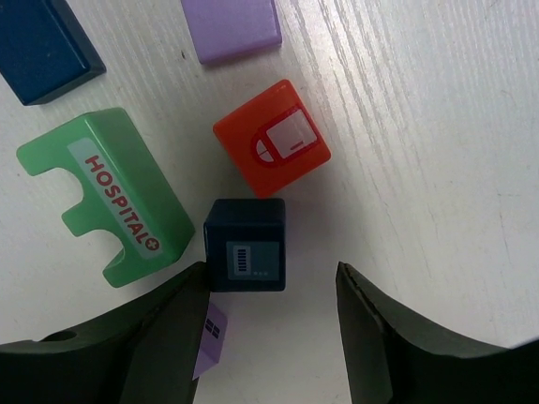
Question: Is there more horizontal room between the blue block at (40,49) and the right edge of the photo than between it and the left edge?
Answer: yes

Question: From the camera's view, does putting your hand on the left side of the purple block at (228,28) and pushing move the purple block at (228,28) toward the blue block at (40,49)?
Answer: no

